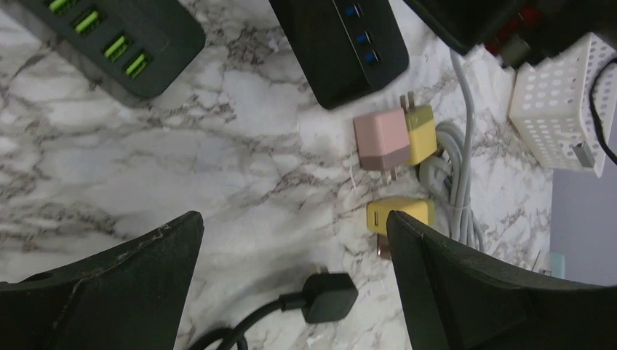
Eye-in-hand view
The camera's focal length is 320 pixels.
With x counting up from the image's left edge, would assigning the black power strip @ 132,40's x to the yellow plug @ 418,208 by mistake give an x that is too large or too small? too small
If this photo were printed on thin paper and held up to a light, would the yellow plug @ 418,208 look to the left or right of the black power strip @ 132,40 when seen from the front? right
